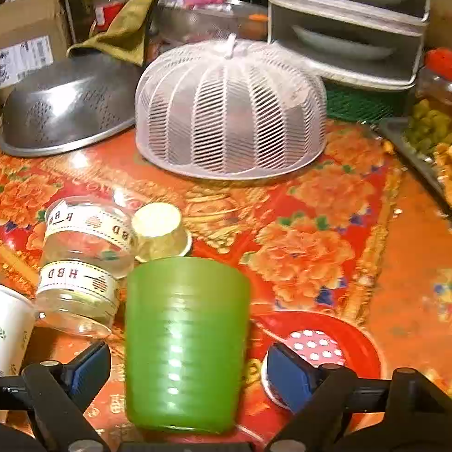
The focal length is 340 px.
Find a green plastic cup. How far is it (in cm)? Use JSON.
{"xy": [187, 307], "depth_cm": 16.1}
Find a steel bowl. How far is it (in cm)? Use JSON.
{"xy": [76, 102], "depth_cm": 37.7}
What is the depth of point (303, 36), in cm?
38.2
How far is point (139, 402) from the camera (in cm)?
15.3
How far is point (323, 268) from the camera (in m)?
0.25
